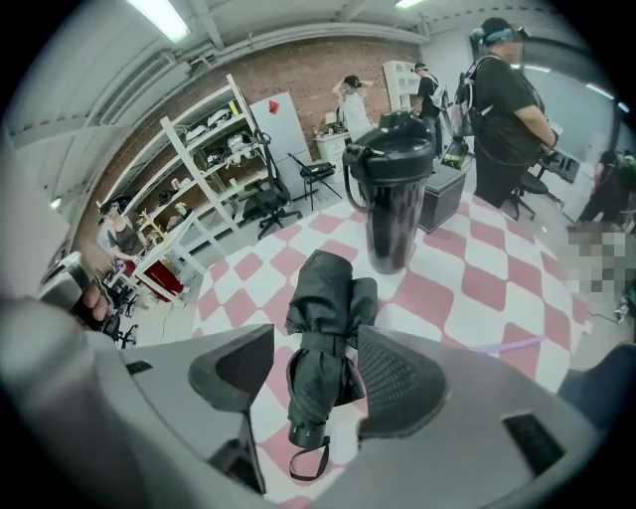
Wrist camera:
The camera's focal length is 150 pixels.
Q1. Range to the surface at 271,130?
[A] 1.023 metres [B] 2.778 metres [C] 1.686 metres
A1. C

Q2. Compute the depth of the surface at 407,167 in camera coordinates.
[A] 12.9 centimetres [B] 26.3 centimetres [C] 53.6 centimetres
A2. A

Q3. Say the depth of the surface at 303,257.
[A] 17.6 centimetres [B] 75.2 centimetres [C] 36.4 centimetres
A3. C

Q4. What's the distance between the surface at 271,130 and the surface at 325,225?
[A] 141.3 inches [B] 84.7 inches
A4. B

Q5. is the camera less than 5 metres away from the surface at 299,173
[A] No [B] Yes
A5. B

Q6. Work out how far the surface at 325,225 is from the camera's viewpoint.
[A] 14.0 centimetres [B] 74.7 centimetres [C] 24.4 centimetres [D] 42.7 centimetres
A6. D

